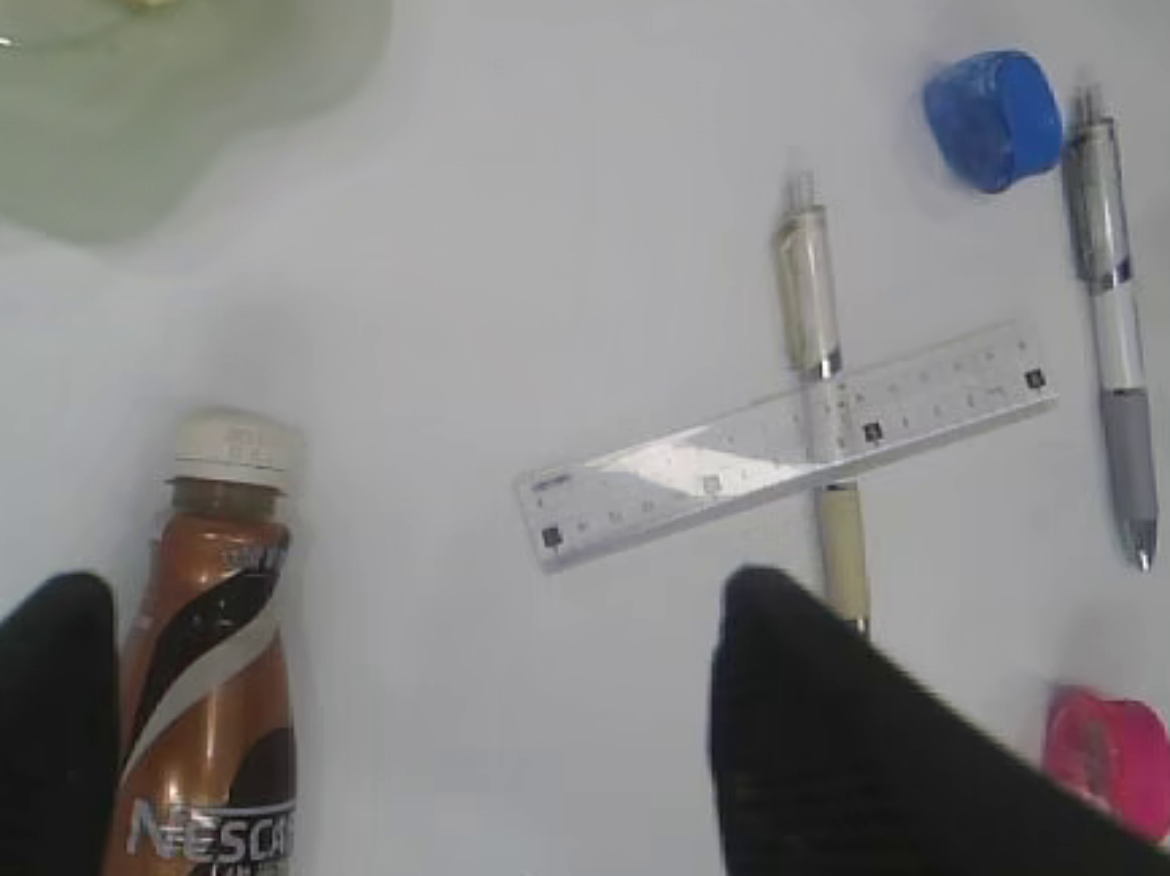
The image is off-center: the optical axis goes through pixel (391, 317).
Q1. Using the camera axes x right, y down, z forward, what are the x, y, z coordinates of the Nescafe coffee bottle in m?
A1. (-0.046, 0.126, 0.322)

